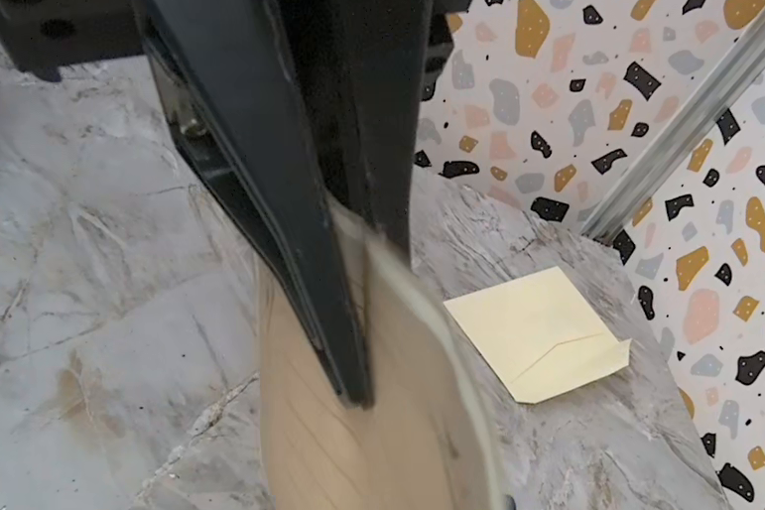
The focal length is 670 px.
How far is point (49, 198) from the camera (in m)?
0.44
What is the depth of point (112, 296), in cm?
42.6
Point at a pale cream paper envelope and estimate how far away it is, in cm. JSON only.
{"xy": [544, 341], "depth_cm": 67.1}
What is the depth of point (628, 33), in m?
0.76
